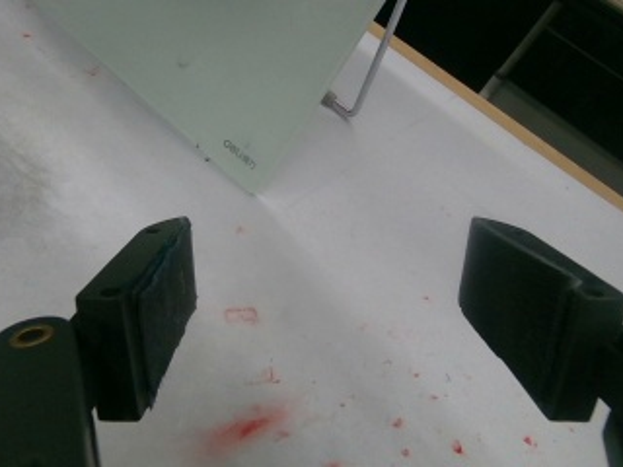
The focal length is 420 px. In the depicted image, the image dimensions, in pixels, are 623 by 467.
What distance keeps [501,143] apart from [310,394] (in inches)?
12.23

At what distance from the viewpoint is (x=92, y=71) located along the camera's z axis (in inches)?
9.34

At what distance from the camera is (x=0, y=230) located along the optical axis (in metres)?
0.16

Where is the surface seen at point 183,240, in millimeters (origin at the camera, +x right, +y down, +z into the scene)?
(-29, 2, 95)

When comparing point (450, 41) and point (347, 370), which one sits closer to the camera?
point (347, 370)

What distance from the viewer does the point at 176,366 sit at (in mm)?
150

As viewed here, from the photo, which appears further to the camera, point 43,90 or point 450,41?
point 450,41

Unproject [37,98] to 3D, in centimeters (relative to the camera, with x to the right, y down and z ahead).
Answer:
(-13.8, -6.9, 20.8)

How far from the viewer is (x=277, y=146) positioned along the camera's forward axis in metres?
0.21

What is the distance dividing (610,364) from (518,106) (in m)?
1.66

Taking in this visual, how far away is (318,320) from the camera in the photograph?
0.616 feet

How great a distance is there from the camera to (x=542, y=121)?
4.903ft

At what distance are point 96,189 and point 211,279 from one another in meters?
0.07

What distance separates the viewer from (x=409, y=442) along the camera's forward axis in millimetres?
166

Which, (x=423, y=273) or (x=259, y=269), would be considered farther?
(x=423, y=273)

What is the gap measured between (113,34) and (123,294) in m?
0.22

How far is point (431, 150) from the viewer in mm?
326

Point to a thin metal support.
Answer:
[361,92]
